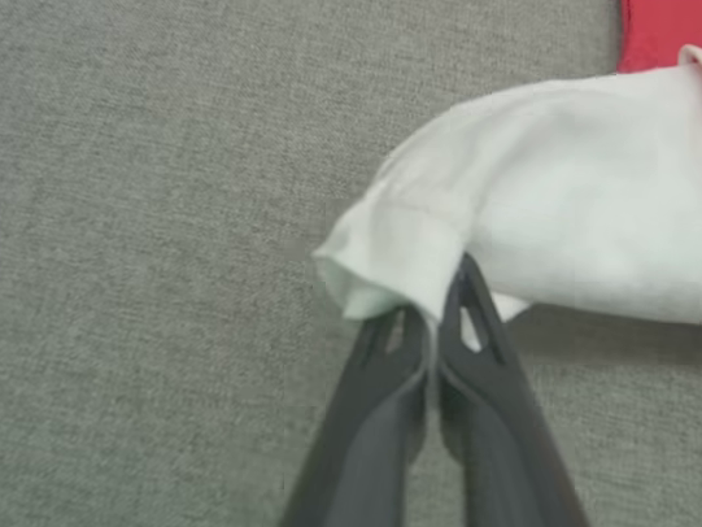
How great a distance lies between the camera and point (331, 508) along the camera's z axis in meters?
0.063

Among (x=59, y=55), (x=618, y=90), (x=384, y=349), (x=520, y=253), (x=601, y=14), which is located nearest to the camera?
(x=384, y=349)

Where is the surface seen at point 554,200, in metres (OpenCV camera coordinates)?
(0.037, -0.012, 0.112)

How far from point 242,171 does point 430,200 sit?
7.2 centimetres

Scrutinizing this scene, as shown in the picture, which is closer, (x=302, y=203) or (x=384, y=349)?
(x=384, y=349)

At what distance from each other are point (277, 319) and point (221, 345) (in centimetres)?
1.3

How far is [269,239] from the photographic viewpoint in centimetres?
14.9

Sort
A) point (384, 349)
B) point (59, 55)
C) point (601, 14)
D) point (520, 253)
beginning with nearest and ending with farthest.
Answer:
point (384, 349)
point (520, 253)
point (59, 55)
point (601, 14)

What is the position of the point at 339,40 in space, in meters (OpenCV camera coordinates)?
(-0.003, -0.064, 0.179)

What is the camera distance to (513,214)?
107 millimetres

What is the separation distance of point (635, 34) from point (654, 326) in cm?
9.9

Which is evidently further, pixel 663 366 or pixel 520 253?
pixel 663 366

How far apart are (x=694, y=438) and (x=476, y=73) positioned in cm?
11.1

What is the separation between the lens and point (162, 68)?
0.551 ft

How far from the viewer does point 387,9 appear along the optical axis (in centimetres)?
18.7

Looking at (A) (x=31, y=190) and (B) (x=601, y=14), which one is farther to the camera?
(B) (x=601, y=14)

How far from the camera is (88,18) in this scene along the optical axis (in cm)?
17.3

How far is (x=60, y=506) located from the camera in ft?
0.407

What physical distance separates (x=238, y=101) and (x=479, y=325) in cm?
10.3

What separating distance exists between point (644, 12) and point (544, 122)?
11.8 centimetres

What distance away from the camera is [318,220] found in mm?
153

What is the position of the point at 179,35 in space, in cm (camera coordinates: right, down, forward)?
(-4.6, -6.2, 17.4)

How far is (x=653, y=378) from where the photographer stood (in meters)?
0.144
